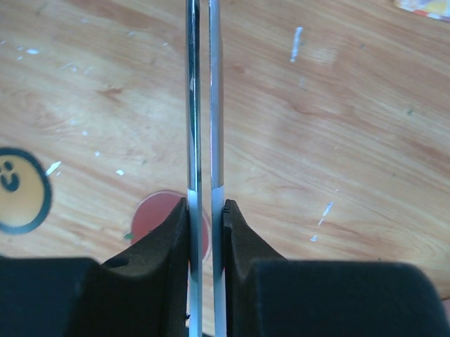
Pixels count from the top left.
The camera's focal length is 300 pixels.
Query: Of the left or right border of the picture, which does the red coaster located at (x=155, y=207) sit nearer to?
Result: left
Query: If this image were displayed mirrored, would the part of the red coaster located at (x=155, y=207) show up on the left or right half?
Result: right
